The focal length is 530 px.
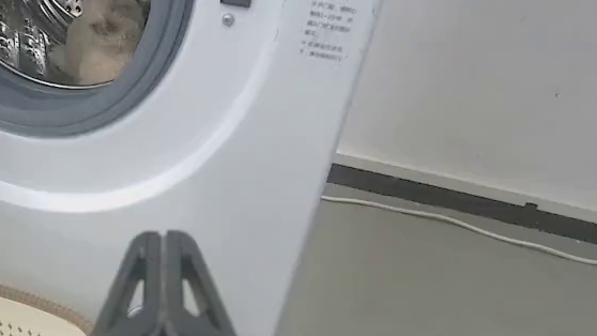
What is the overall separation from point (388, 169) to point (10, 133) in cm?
72.6

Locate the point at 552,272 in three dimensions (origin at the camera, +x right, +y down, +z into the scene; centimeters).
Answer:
(41.7, 18.0, 100.6)

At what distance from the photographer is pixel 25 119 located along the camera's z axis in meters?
0.475

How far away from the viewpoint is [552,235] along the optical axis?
1083 millimetres

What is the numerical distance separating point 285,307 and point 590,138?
0.684m

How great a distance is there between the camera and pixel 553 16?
2.972 feet

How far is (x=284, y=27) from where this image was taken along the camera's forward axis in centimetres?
38.7

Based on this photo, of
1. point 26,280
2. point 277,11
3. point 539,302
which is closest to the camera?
point 277,11

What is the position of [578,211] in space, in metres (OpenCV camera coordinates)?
(0.473, 0.080, 1.056)

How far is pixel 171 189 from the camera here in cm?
47.2

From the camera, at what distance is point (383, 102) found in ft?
3.273

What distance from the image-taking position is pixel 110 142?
47.6cm

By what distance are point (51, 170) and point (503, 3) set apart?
0.715 metres

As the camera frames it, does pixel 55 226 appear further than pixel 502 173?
No

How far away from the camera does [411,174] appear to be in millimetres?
1055

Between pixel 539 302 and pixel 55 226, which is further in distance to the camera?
pixel 539 302

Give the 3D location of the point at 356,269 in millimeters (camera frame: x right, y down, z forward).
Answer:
(92, 167, 908)

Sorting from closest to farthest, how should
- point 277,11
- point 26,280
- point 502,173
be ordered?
point 277,11
point 26,280
point 502,173

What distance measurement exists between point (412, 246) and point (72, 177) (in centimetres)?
65.5

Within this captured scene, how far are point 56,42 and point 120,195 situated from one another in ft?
1.364

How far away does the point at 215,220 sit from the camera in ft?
1.587

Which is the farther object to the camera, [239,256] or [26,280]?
[26,280]

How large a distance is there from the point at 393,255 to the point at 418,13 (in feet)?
1.284
